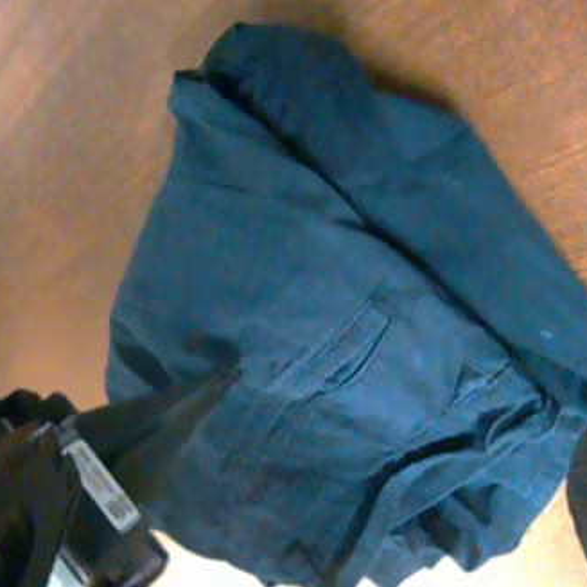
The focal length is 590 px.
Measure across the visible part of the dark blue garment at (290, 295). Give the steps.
Physical size ≈ 27.6 cm
Endpoints: (176, 137), (482, 562)
Size in pixels = √((482 - 176)² + (562 - 137)²) = 524 px
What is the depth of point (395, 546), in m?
0.320
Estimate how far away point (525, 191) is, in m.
0.265
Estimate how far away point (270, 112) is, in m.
0.270
